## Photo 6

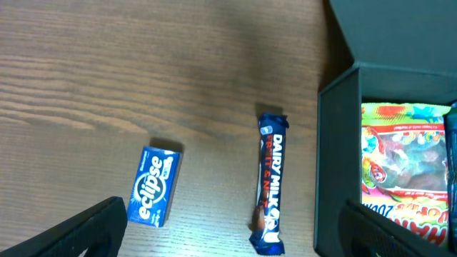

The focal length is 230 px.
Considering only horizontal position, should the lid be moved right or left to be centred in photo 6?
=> left
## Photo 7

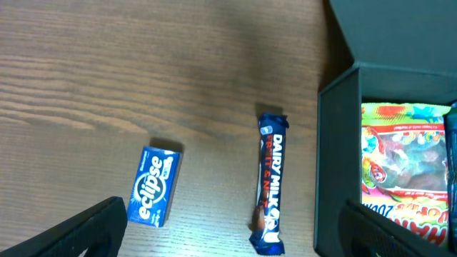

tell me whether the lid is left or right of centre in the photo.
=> right
